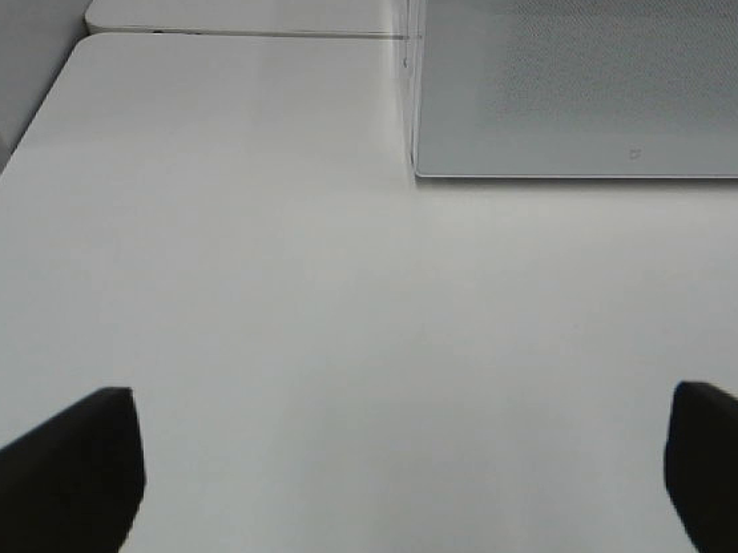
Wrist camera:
From the current fingertip position, the microwave at (551, 75) is reached by moving 3.9 inches right, 1.3 inches up and 13.6 inches forward.
